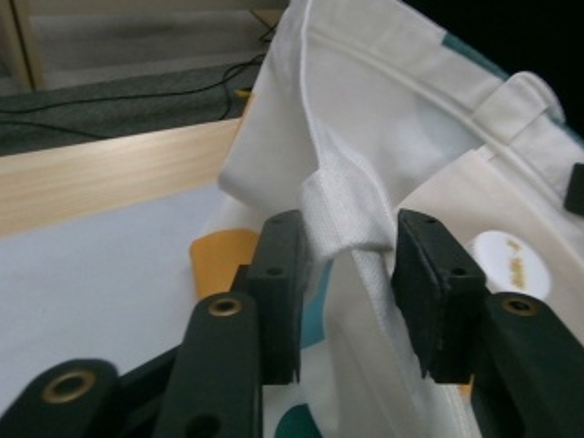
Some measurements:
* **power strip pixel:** power strip not found
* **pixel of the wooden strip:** (62,183)
